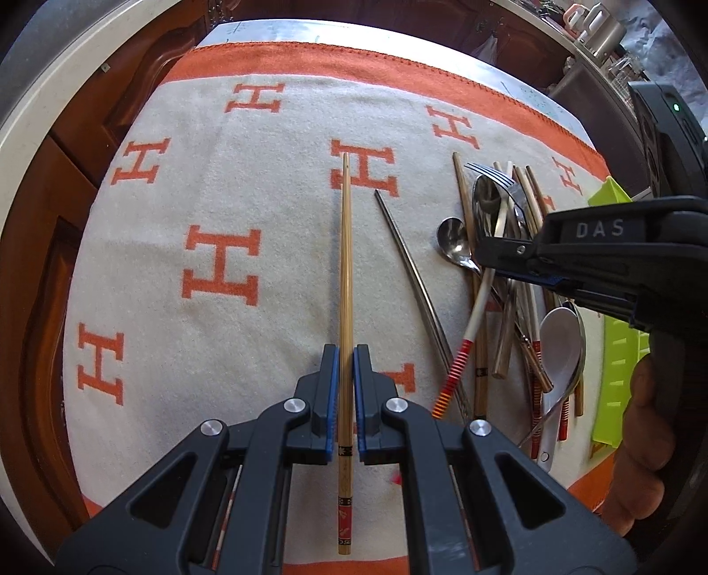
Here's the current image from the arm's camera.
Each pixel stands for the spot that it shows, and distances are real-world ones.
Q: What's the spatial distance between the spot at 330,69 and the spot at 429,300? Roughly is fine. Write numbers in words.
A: twenty-three centimetres
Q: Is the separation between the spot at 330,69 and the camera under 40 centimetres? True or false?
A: true
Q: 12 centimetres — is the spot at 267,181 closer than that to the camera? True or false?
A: false
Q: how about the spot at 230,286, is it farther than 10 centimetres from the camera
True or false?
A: true
